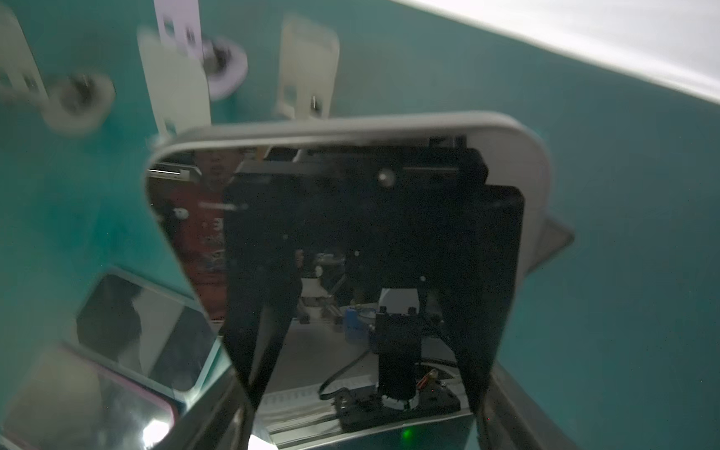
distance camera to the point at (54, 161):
331 mm
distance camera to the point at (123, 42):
375 mm
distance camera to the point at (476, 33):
383 mm
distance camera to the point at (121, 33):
378 mm
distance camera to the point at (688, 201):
324 mm
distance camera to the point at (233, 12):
389 mm
